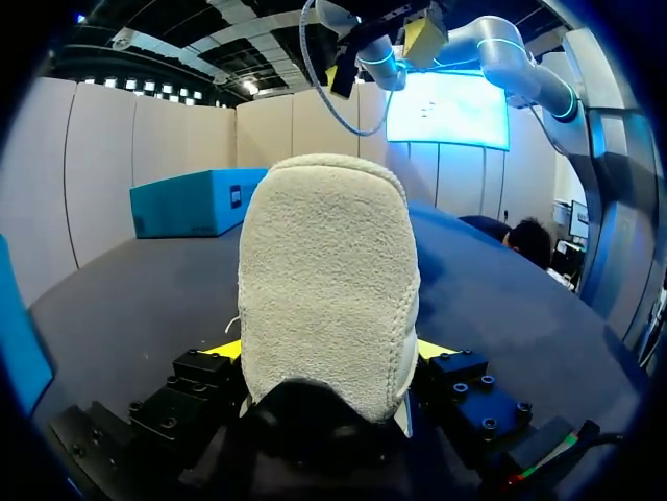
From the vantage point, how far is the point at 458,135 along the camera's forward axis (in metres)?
1.279

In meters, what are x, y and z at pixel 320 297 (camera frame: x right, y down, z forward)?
(-0.004, 0.014, 0.070)

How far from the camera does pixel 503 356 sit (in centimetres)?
12.4

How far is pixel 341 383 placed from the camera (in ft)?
0.219

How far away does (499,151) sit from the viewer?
5.361 feet

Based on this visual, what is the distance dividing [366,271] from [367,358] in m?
0.030

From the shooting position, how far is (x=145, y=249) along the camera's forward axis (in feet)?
1.155

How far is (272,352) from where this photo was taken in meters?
0.070

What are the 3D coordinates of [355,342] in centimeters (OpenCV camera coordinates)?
(0.8, 2.9, 6.8)

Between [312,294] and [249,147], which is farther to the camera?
[249,147]

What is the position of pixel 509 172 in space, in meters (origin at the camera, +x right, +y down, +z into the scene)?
(1.900, -0.885, 1.663)

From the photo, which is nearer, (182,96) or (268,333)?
(268,333)

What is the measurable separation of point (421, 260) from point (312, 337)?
0.283 meters

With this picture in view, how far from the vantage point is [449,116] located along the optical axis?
1.262 metres

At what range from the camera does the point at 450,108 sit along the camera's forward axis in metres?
1.224

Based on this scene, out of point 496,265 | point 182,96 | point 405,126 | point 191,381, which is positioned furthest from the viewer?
point 182,96

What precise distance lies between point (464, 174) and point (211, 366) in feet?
7.724

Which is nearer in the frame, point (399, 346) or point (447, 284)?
point (399, 346)

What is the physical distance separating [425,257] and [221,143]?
112.48 inches

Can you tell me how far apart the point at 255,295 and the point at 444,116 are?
186.9cm

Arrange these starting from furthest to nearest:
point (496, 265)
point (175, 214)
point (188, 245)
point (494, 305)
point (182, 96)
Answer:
point (182, 96)
point (175, 214)
point (188, 245)
point (496, 265)
point (494, 305)

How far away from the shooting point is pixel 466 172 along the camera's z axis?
1779mm

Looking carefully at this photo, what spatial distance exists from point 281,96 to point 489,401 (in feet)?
9.560
